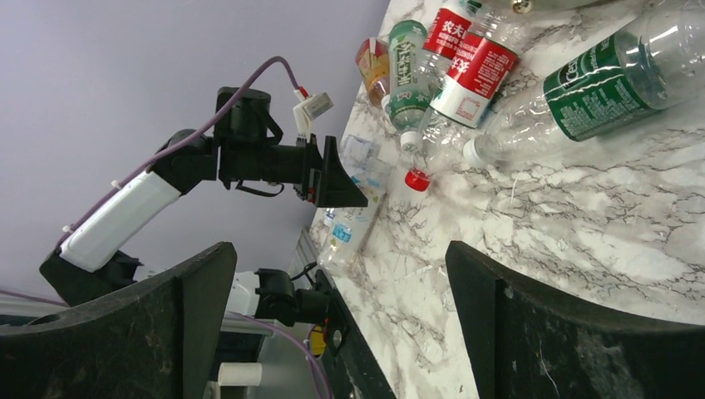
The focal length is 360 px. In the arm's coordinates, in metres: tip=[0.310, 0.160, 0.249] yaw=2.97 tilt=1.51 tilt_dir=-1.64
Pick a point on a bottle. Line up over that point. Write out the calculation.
Bottle: pixel (638, 74)
Where the gripper would land: (643, 316)
Error right in the image ≈ 0.081 m
Error up in the image ≈ 0.130 m
Image right, in the arm's axes = (cos(yaw), sin(yaw)) = (cos(2.97), sin(2.97)) = (-0.985, 0.171)
Image up, in the arm's axes = (-sin(yaw), cos(yaw)) = (-0.171, -0.985)
Move = error right × image right + error up × image up = 0.081 × (-0.985, 0.171) + 0.130 × (-0.171, -0.985) = (-0.102, -0.114) m
Goal = tip + move = (0.310, 0.160) + (-0.102, -0.114) = (0.208, 0.046) m
Length of the move = √((-0.102)² + (-0.114)²) = 0.153 m
Lined up to begin with (within 0.02 m)? 0.153 ≥ 0.02, so no
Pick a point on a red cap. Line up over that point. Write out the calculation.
Red cap: pixel (417, 180)
Where the gripper would land: (643, 316)
Error right in the image ≈ -0.165 m
Error up in the image ≈ 0.210 m
Image right, in the arm's axes = (cos(yaw), sin(yaw)) = (cos(2.97), sin(2.97)) = (-0.985, 0.171)
Image up, in the arm's axes = (-sin(yaw), cos(yaw)) = (-0.171, -0.985)
Move = error right × image right + error up × image up = -0.165 × (-0.985, 0.171) + 0.210 × (-0.171, -0.985) = (0.127, -0.235) m
Goal = tip + move = (0.310, 0.160) + (0.127, -0.235) = (0.437, -0.075) m
Length of the move = √(0.127² + (-0.235)²) = 0.267 m
Lined up to begin with (within 0.02 m)? 0.267 ≥ 0.02, so no
